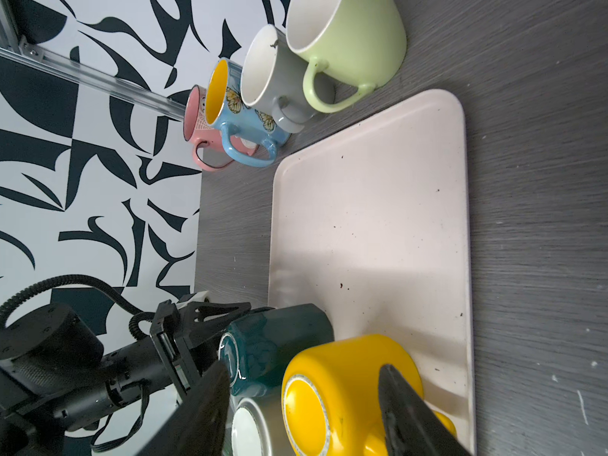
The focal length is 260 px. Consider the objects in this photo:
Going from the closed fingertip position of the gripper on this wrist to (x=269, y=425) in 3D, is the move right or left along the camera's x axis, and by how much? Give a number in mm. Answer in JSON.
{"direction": "left", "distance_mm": 36}

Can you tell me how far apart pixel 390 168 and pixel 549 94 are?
0.121 meters

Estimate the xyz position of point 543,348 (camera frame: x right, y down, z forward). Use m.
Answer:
(0.154, 0.072, 0.162)

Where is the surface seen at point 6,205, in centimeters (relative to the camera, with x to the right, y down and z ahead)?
(-62.0, -4.4, 53.8)

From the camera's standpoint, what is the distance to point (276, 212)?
40.3 cm

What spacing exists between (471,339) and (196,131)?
0.434 m

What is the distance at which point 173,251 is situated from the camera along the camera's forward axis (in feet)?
2.411

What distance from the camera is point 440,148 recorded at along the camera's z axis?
22.1 cm

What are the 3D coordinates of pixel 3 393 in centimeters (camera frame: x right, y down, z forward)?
(-26.0, 13.3, 22.1)

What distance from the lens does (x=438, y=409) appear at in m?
0.204

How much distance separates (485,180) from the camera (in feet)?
0.642

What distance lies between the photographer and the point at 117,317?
64.9 centimetres

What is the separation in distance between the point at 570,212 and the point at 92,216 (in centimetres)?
82.7

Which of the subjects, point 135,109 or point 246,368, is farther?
point 135,109

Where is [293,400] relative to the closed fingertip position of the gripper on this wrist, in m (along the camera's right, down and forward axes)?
(-0.010, 0.072, 0.100)

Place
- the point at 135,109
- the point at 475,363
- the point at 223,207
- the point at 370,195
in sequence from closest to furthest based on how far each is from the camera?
the point at 475,363 → the point at 370,195 → the point at 223,207 → the point at 135,109

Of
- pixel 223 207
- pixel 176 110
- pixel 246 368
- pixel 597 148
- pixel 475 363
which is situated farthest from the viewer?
pixel 176 110

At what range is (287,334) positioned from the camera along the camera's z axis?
0.272m

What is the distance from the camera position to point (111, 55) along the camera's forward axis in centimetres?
57.4

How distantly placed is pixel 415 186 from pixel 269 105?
0.179 metres

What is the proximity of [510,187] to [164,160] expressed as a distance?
2.578ft

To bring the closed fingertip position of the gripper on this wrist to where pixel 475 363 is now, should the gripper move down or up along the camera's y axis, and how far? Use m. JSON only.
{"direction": "down", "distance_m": 0.044}

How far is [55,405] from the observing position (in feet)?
0.808

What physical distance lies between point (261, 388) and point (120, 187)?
64.4cm

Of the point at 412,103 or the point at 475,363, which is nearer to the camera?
the point at 475,363

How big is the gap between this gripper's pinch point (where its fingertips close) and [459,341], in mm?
161

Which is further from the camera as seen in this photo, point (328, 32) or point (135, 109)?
point (135, 109)
